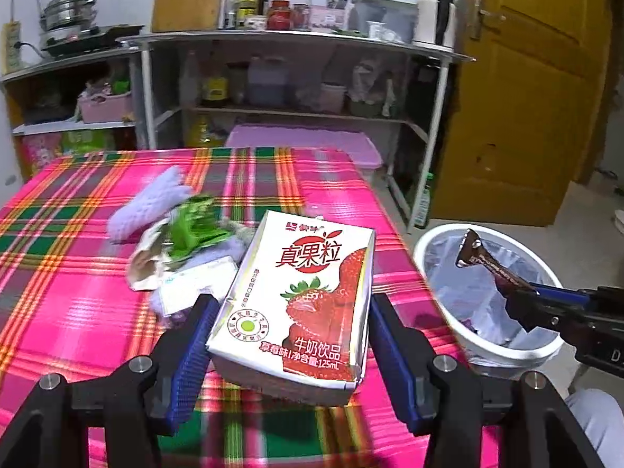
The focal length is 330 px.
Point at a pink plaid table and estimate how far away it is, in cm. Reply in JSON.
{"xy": [34, 295], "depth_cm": 24.5}
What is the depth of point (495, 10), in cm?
87.9
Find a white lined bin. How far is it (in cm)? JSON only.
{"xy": [483, 353], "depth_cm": 26.5}
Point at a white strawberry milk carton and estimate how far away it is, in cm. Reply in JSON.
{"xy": [303, 300], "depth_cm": 10.7}
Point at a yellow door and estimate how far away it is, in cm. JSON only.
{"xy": [525, 30], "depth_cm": 90.0}
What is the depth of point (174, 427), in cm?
6.1
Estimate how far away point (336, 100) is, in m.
1.274
